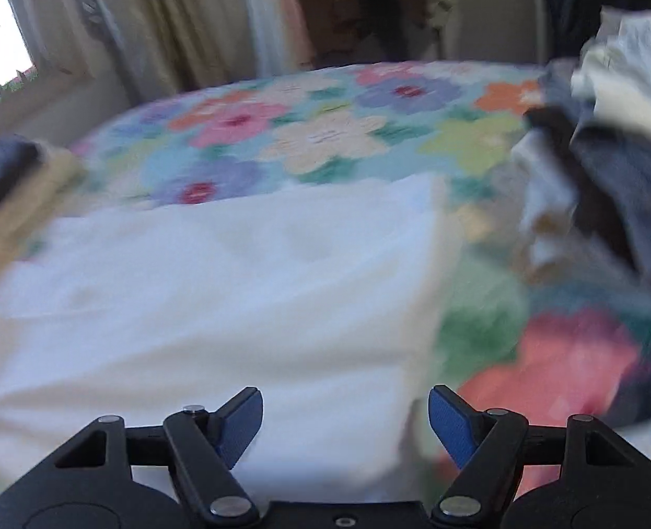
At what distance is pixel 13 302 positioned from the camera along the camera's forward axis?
33.3cm

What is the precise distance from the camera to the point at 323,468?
161 mm

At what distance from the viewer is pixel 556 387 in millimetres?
170

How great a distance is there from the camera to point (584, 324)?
0.189 metres

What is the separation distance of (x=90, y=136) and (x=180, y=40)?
588 millimetres

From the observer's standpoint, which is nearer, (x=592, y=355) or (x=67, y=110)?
(x=592, y=355)

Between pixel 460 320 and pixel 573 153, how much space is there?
12.8 centimetres

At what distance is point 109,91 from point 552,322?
1.679 meters

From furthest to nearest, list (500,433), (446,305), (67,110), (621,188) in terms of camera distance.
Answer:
(67,110) > (446,305) > (621,188) > (500,433)

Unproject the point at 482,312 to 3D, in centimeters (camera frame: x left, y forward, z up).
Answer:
(-9.3, 21.8, -2.7)

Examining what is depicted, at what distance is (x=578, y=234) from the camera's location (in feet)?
0.622

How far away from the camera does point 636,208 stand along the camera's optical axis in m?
0.144

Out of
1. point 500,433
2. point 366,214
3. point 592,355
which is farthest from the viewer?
point 366,214

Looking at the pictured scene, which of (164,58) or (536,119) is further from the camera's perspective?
(164,58)

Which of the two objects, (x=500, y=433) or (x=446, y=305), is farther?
(x=446, y=305)

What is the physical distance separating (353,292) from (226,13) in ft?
5.029

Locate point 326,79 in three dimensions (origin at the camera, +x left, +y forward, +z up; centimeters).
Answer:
(0.2, 65.0, 33.5)

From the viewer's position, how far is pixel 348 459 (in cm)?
16.1

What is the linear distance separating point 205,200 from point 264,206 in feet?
0.321

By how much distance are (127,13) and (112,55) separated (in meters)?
0.300

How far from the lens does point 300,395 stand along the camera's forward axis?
196 millimetres

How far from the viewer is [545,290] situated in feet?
0.707

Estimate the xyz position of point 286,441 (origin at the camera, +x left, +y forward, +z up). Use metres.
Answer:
(0.020, 0.177, -0.086)
